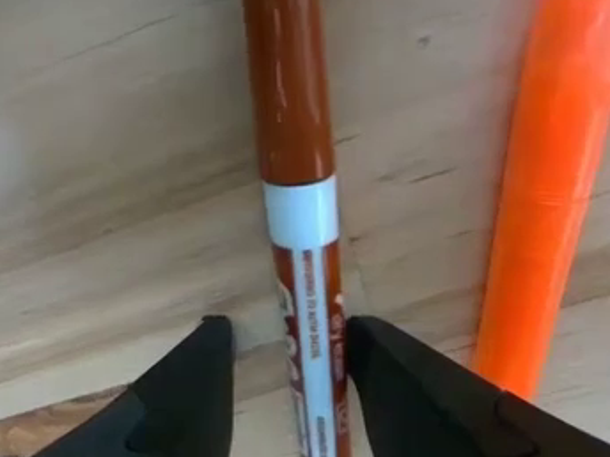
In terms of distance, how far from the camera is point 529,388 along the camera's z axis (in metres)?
0.10

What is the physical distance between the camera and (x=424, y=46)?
8.3cm

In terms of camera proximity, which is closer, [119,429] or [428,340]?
[119,429]

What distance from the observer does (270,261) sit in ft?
0.31

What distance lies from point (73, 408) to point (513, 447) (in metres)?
0.08

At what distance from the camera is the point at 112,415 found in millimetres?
65

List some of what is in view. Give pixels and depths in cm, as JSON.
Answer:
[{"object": "brown marker", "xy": [295, 190], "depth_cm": 8.2}]

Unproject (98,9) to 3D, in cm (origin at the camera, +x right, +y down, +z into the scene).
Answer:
(-2.9, -3.1, 7.9)

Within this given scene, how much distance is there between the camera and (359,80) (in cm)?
8.4

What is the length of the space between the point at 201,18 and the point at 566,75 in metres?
0.05

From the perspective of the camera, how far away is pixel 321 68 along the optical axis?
0.08 meters

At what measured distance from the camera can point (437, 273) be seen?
0.10 metres

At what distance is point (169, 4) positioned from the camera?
7.9 centimetres

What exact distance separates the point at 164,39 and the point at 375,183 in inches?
1.50

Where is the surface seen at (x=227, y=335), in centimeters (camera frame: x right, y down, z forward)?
(-1.3, 1.8, 9.4)

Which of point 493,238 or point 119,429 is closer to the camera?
point 119,429

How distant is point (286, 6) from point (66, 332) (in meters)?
0.07
